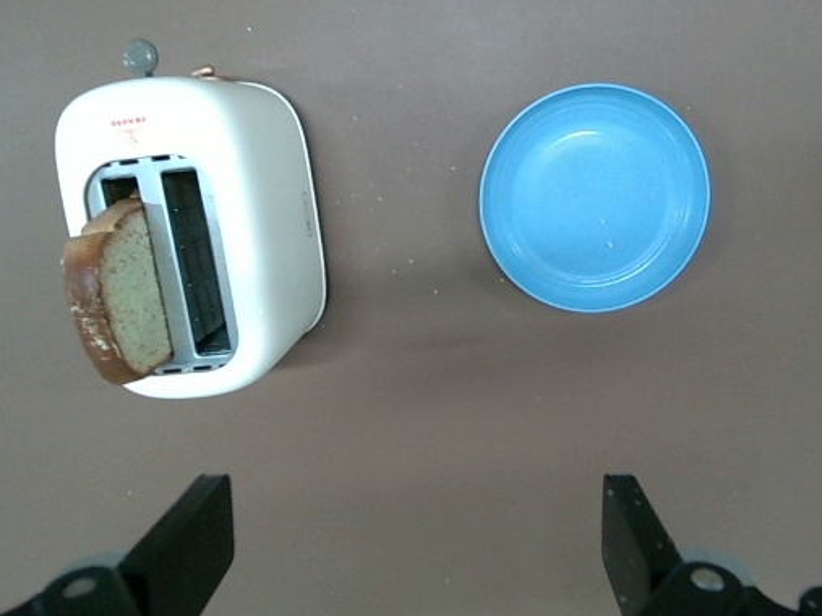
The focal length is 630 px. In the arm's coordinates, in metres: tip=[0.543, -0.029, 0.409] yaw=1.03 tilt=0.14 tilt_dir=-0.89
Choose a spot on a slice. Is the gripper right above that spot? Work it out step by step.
Slice: at (114, 290)
Going straight down, the gripper lands at: (470, 217)
Error right in the image: about -0.206 m
Error up in the image: about -0.004 m
Image right, in the arm's axes = (cos(yaw), sin(yaw)) = (cos(1.03), sin(1.03)) = (0.515, 0.857)
Image up, in the arm's axes = (-sin(yaw), cos(yaw)) = (-0.857, 0.515)
Move = error right * image right + error up * image up = -0.206 * (0.515, 0.857) + (-0.004) * (-0.857, 0.515) = (-0.103, -0.179) m
Goal = tip + move = (0.543, -0.029) + (-0.103, -0.179) = (0.440, -0.208) m
Distance to move = sqrt((-0.103)^2 + (-0.179)^2) = 0.207 m
Lined up (within 0.02 m)? 0.207 >= 0.02, so no
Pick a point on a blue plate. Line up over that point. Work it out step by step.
Blue plate: at (595, 179)
Going straight down, the gripper lands at: (470, 217)
Error right in the image: about 0.112 m
Error up in the image: about 0.033 m
Image right, in the arm's axes = (cos(yaw), sin(yaw)) = (cos(1.03), sin(1.03)) = (0.515, 0.857)
Image up, in the arm's axes = (-sin(yaw), cos(yaw)) = (-0.857, 0.515)
Move = error right * image right + error up * image up = 0.112 * (0.515, 0.857) + 0.033 * (-0.857, 0.515) = (0.029, 0.113) m
Goal = tip + move = (0.543, -0.029) + (0.029, 0.113) = (0.572, 0.084) m
Distance to move = sqrt(0.029^2 + 0.113^2) = 0.117 m
Lined up before the move (within 0.02 m)? 0.117 >= 0.02, so no
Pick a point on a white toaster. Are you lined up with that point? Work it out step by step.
White toaster: at (211, 149)
Going straight down, the gripper lands at: (470, 217)
Error right in the image: about -0.163 m
Error up in the image: about 0.075 m
Image right, in the arm's axes = (cos(yaw), sin(yaw)) = (cos(1.03), sin(1.03)) = (0.515, 0.857)
Image up, in the arm's axes = (-sin(yaw), cos(yaw)) = (-0.857, 0.515)
Move = error right * image right + error up * image up = -0.163 * (0.515, 0.857) + 0.075 * (-0.857, 0.515) = (-0.148, -0.101) m
Goal = tip + move = (0.543, -0.029) + (-0.148, -0.101) = (0.395, -0.130) m
Distance to move = sqrt((-0.148)^2 + (-0.101)^2) = 0.179 m
Lined up (within 0.02 m)? 0.179 >= 0.02, so no
